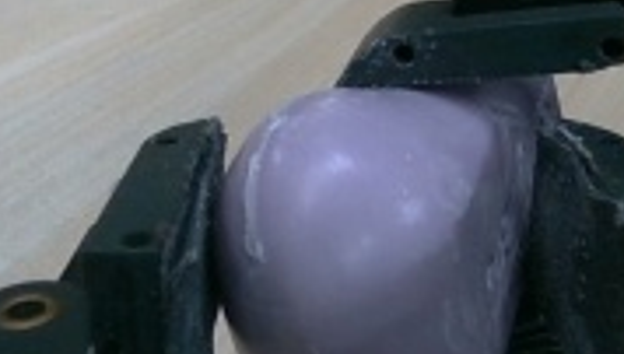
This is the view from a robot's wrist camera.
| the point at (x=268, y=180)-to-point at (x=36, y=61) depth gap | 5.6 inches |
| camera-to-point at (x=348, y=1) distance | 12.0 inches |
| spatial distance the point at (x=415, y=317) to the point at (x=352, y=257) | 0.4 inches |
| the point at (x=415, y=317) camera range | 3.2 inches |
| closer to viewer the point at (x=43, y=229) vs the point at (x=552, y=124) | the point at (x=552, y=124) |
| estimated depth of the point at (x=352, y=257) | 3.1 inches |
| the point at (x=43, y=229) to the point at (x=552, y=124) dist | 5.8 inches |
